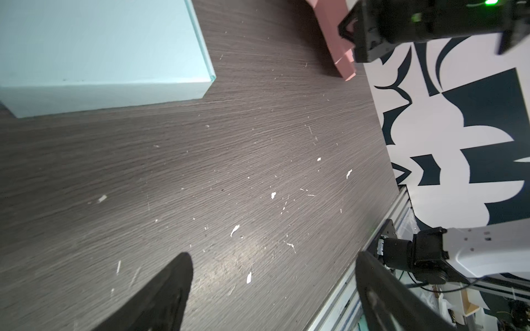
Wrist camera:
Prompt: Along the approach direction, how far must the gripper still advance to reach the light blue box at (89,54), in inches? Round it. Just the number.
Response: 4

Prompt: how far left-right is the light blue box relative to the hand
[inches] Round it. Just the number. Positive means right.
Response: -5

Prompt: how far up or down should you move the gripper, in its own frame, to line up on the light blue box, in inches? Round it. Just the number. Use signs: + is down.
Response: -4

